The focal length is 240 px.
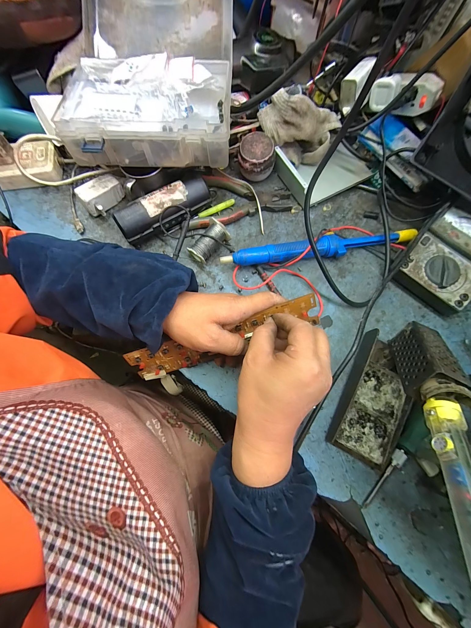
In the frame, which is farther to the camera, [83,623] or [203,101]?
[203,101]

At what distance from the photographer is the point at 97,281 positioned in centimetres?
25.8

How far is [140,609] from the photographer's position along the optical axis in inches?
5.71

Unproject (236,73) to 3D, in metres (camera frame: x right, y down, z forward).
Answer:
(0.001, -0.455, 0.447)

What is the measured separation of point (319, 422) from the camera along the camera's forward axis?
31.2 cm

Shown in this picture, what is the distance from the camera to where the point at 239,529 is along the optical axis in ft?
0.665

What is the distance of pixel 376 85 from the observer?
0.409m

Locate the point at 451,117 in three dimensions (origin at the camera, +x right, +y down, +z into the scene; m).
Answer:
(0.316, -0.288, 0.346)

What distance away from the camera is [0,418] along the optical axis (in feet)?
0.560

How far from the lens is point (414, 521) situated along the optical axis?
281mm

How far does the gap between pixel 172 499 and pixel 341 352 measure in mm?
272

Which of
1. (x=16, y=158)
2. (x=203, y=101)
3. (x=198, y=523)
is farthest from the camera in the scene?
(x=16, y=158)

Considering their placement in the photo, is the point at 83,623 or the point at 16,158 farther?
the point at 16,158

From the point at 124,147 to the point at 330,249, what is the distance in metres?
0.332

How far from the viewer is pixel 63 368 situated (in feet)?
0.789

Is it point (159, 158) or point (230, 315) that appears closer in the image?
point (230, 315)

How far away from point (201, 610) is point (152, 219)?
45.4 centimetres

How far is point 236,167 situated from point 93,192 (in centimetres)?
26.1

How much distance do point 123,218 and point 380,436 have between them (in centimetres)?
45.8

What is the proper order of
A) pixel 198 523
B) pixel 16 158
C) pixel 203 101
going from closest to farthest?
pixel 198 523 → pixel 203 101 → pixel 16 158

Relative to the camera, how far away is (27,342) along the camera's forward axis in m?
0.228

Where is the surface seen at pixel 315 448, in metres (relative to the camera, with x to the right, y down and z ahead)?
(0.101, 0.171, 0.300)

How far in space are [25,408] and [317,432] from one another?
1.014 ft
